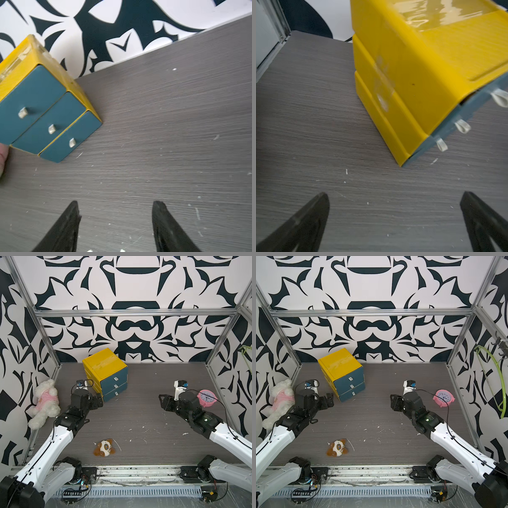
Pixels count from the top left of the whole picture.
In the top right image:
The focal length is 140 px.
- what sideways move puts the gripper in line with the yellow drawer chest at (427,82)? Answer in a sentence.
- To line the gripper up with the yellow drawer chest at (427,82), it needs to move 32 millimetres right.
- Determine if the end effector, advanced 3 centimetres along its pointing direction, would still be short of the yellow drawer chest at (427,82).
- yes
